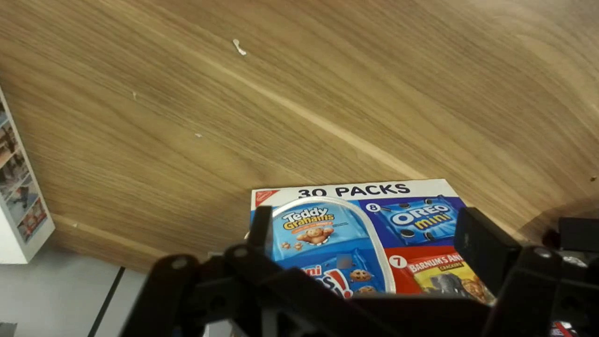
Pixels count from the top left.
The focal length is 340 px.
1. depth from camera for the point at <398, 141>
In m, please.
0.394 m
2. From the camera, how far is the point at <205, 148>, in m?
0.383 m
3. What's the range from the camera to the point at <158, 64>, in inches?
13.0 in
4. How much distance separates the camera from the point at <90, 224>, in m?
0.430 m
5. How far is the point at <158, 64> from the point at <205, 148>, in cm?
9.8 cm
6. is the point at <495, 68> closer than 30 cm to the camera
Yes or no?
No
